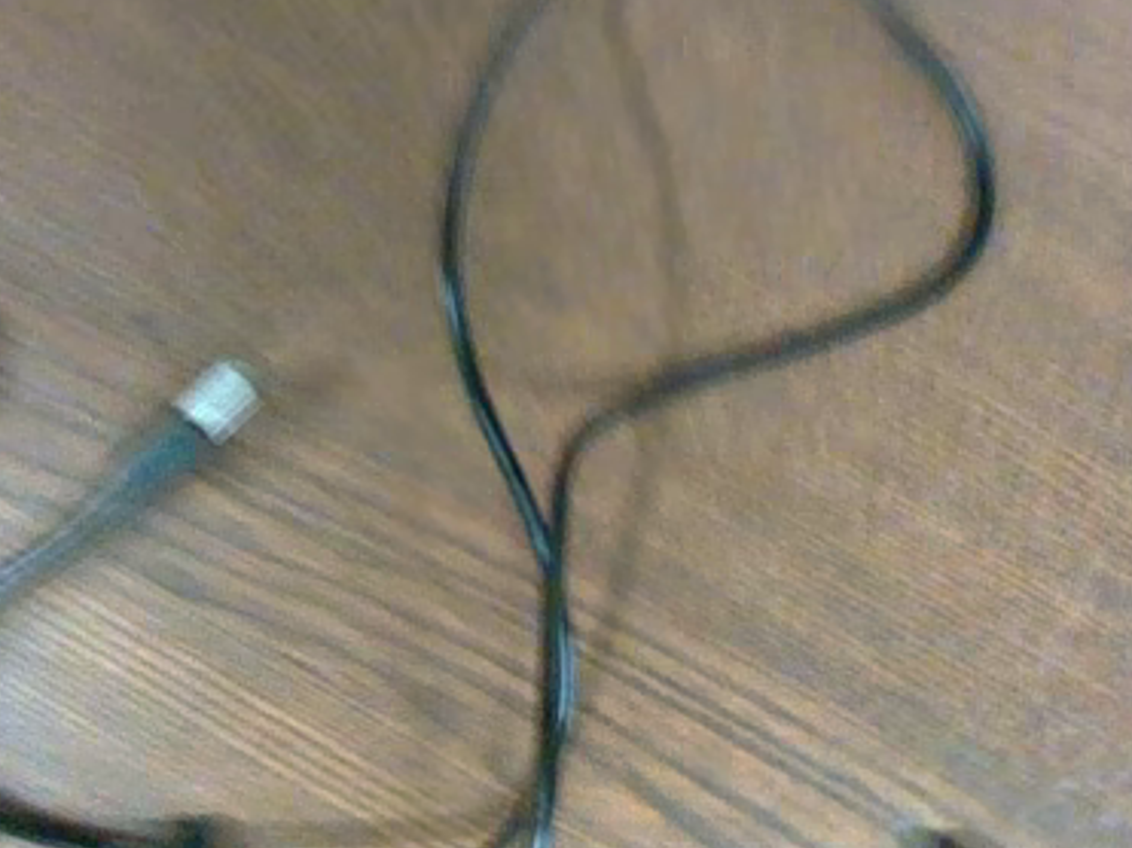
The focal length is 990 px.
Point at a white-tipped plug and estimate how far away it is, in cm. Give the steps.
Position in the image: (215, 404)
Endpoints: (193, 425), (249, 369)
Size in the image = sqrt((249 - 193)^2 + (425 - 369)^2) = 79 px
Physical size ≈ 1.5 cm
Depth = focal length * physical size / size in the image = 990 * 1.5 / 79 = 18.8 cm
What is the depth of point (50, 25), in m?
0.197
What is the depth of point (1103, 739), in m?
0.199
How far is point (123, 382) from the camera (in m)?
0.192
